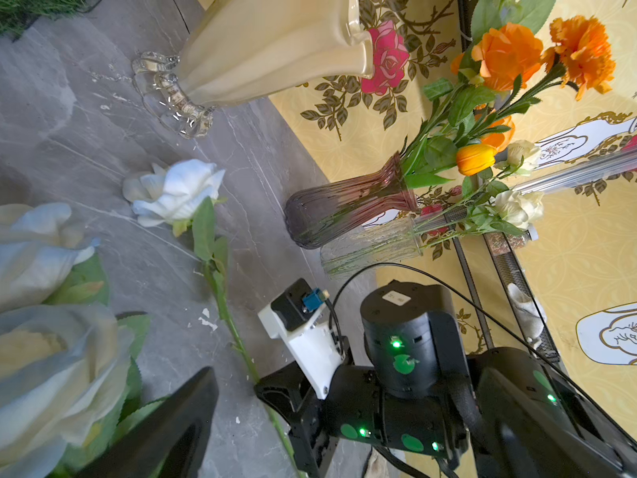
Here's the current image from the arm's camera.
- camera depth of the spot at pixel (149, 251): 26 cm
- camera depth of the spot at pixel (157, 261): 26 cm
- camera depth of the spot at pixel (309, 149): 70 cm
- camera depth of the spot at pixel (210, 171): 25 cm
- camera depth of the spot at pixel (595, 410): 19 cm
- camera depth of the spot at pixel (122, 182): 25 cm
